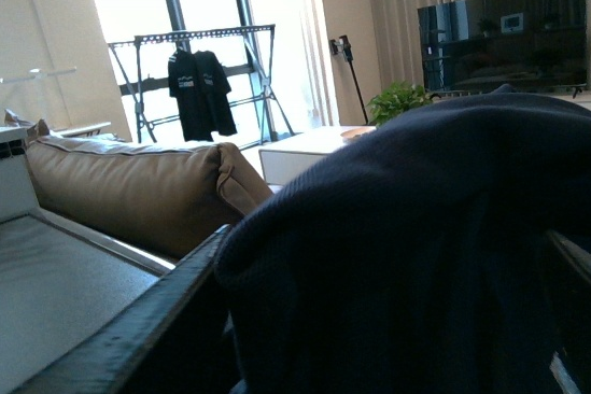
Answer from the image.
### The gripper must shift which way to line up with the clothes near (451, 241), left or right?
Right

